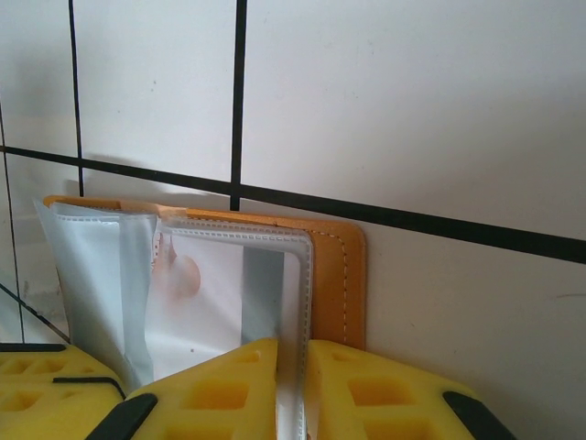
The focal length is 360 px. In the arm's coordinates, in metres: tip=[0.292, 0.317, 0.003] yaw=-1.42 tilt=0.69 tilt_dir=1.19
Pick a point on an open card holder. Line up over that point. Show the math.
Open card holder: at (339, 275)
Going straight down, the gripper lands at: (300, 357)
Gap right in the picture ≈ 0.013 m
Gap up in the picture ≈ 0.024 m
Picture right, in the arm's axes = (cos(yaw), sin(yaw)) = (cos(-1.42), sin(-1.42)) = (0.150, -0.989)
Picture up, in the arm's axes = (-sin(yaw), cos(yaw)) = (0.989, 0.150)
Move = gap right × picture right + gap up × picture up = 0.013 × (0.150, -0.989) + 0.024 × (0.989, 0.150) = (0.026, -0.009) m
Target = tip + move = (0.292, 0.317) + (0.026, -0.009) = (0.318, 0.308) m
Length of the move = √(0.026² + (-0.009)²) = 0.028 m
Already lined up (within 0.02 m)? 0.028 ≥ 0.02, so no
